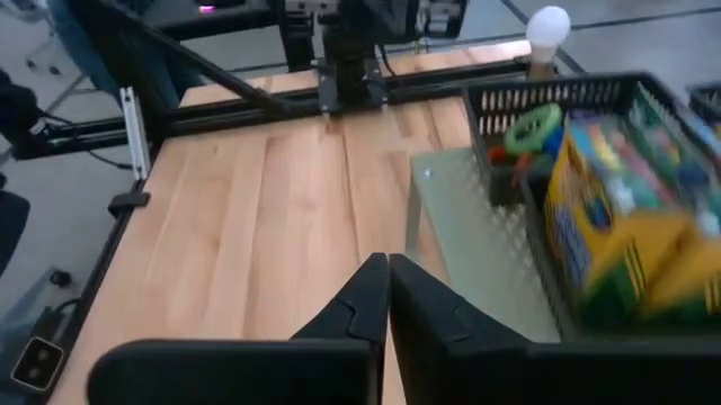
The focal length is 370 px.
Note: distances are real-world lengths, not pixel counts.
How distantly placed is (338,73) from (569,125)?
0.50m

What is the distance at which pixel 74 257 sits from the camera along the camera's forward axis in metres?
0.50

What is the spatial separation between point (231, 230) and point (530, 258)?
0.39m

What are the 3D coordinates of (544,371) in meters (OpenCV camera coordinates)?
(0.018, 0.016, 0.036)

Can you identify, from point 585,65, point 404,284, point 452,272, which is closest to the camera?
point 404,284

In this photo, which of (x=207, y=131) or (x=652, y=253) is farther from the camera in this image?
(x=207, y=131)

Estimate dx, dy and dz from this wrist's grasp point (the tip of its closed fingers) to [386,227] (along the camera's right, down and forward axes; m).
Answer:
(0.028, 0.011, 0.372)

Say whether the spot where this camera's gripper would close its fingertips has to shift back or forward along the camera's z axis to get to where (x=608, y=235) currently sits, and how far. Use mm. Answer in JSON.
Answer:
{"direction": "forward", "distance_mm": 49}

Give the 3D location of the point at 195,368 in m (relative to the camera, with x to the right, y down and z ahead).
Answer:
(-0.016, 0.016, 0.036)

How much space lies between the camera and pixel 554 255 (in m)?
0.21

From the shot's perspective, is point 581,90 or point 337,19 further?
point 337,19

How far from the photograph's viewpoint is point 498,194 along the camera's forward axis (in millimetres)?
272

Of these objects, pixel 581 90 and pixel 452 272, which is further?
pixel 581 90

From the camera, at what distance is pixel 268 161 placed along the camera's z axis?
0.60 meters

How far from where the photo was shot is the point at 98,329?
42.4 cm

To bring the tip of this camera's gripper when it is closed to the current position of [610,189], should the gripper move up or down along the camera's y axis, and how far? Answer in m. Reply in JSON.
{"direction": "up", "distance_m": 0.025}

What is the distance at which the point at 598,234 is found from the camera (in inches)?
6.55

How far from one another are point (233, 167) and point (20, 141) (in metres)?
0.40

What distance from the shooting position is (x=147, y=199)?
1.852 feet

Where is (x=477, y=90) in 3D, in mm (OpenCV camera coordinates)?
(103, -99, 314)

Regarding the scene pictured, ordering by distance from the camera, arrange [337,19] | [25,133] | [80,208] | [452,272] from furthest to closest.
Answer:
[25,133] → [80,208] → [337,19] → [452,272]

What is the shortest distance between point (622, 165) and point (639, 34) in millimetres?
3158

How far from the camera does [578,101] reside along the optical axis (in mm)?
314

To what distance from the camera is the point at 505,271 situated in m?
0.25

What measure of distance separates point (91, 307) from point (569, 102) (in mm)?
569

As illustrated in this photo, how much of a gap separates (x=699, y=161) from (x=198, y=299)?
18.06 inches

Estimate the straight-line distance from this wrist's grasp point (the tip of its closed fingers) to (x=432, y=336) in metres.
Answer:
0.05
